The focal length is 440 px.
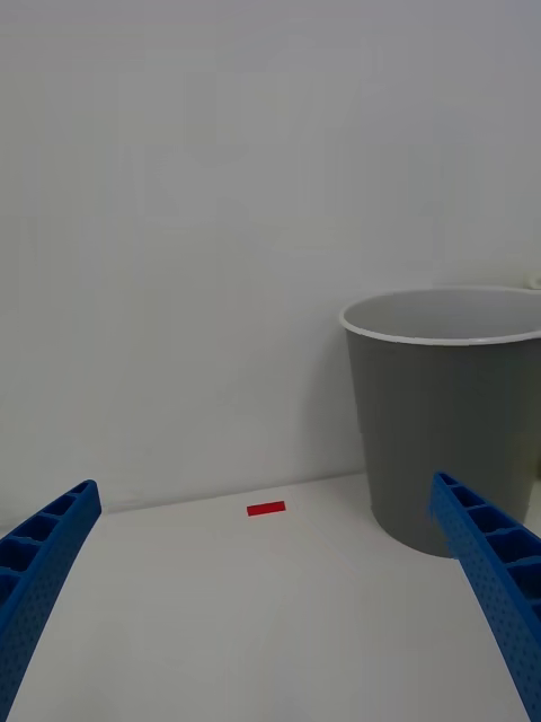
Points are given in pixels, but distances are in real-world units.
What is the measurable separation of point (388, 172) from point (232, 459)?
37.9 centimetres

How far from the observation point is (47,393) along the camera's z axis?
0.502 m

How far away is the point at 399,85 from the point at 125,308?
36.5 centimetres

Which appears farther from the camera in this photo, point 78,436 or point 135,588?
point 78,436

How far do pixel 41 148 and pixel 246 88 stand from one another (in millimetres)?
204

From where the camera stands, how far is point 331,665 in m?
0.343

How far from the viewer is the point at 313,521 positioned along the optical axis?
504 millimetres

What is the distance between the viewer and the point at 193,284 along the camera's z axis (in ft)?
1.576

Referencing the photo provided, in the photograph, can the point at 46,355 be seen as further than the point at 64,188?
Yes

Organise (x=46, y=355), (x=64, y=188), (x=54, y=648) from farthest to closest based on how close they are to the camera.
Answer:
(x=46, y=355) → (x=64, y=188) → (x=54, y=648)

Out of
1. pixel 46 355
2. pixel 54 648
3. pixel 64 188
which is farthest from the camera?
pixel 46 355

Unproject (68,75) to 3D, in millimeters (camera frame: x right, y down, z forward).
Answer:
(-184, -264, 402)

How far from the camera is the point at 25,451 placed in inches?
20.60

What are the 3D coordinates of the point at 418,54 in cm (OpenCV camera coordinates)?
(15.0, -30.9, 44.0)

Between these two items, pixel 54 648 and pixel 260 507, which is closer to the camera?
pixel 54 648

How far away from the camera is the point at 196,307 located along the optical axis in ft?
1.605

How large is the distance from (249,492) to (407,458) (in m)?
0.236

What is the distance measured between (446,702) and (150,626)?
0.812ft

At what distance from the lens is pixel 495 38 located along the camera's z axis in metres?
0.446

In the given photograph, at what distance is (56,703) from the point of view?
1.114 feet

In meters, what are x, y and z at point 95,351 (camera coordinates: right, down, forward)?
(-0.193, -0.013, 0.492)

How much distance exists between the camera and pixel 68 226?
44.4cm

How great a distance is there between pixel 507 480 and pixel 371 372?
0.507ft
